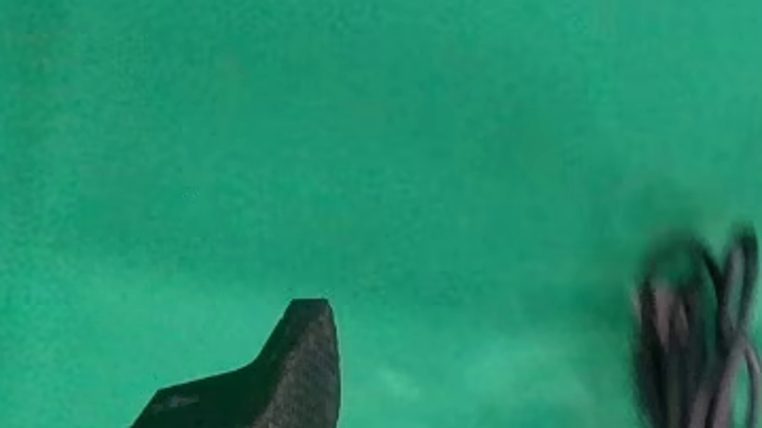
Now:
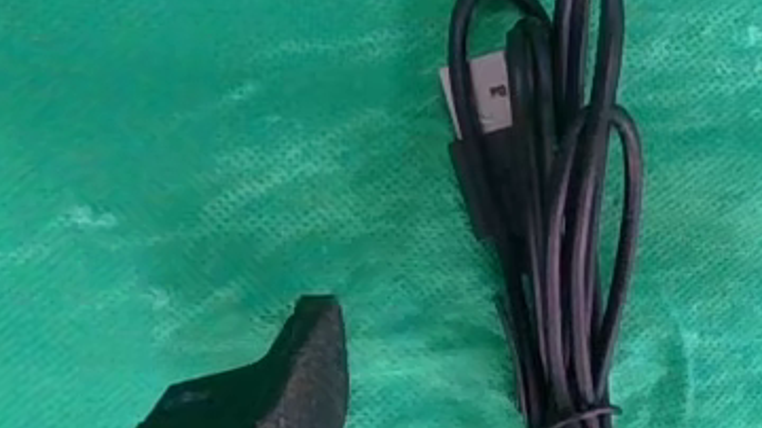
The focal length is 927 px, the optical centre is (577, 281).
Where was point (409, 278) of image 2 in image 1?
out of view
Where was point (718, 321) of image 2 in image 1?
out of view
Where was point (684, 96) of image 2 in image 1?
out of view
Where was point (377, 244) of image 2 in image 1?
[579, 414]
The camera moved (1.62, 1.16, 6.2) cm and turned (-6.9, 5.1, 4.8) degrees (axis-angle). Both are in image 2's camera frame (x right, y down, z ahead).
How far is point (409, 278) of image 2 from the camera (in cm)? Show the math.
Match in image 1: out of view, so can't triangulate
Depth ≈ 15.8 cm
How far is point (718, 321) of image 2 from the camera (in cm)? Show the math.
Match in image 1: out of view, so can't triangulate
Depth ≈ 17.4 cm
